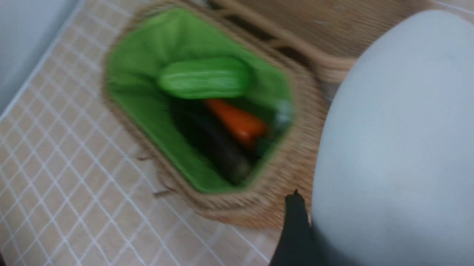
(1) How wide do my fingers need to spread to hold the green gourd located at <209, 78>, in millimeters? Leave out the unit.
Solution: 48
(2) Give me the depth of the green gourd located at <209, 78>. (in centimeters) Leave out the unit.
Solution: 40.4
